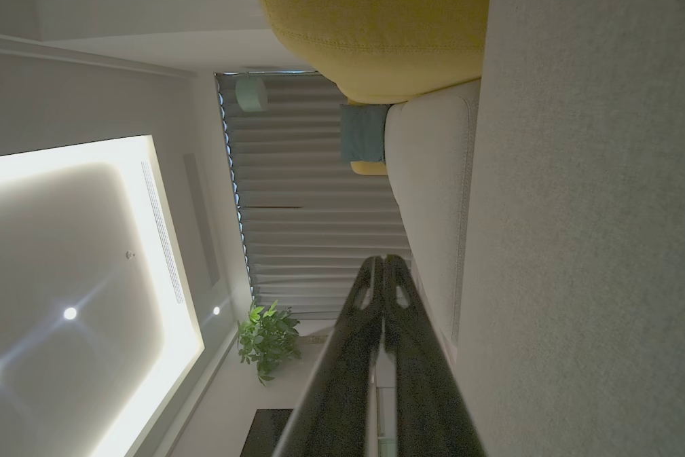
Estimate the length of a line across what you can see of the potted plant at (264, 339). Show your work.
True size ≈ 70.7 cm
Endpoints: (241, 358), (292, 317)
Size in the image = √((292 − 241)² + (358 − 317)²) = 65 px
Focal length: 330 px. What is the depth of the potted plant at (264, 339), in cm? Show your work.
Distance = focal length × true size / size in the image = 330 × 70.7 / 65 = 358.9 cm
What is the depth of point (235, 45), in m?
2.008
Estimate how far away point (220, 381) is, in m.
3.518
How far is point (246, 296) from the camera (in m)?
4.336
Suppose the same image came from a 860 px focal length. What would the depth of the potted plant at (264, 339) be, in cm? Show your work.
Distance = focal length × true size / size in the image = 860 × 70.7 / 65 = 935.4 cm
